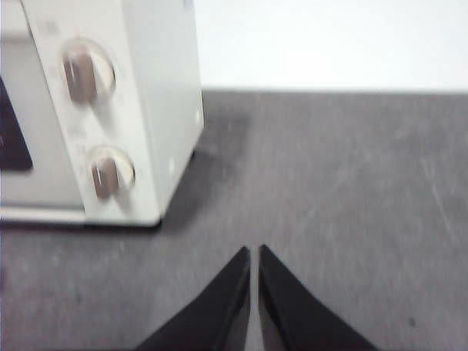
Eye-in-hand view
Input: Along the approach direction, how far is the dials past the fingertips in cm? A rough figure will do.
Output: 13 centimetres
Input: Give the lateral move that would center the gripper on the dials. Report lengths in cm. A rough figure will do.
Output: 11 centimetres to the left
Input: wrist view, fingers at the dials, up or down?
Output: up
